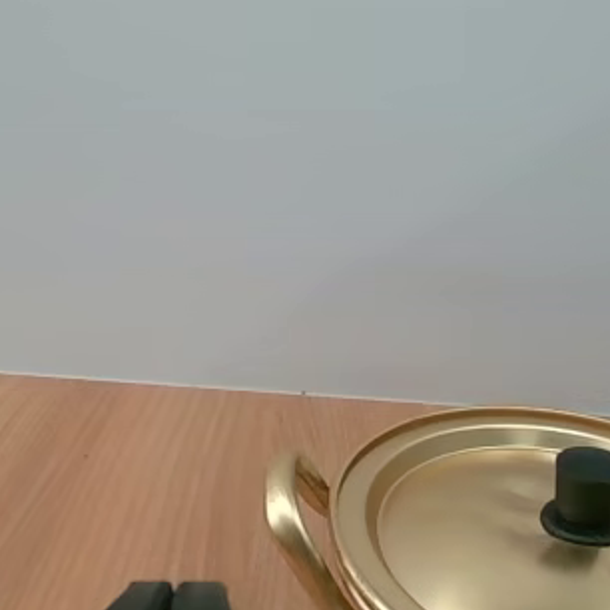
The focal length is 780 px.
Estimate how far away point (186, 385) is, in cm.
51.1
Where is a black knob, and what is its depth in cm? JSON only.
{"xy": [581, 517], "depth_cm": 25.3}
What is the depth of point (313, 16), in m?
0.40
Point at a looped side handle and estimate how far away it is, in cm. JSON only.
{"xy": [294, 481], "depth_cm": 26.0}
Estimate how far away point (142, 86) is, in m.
0.42
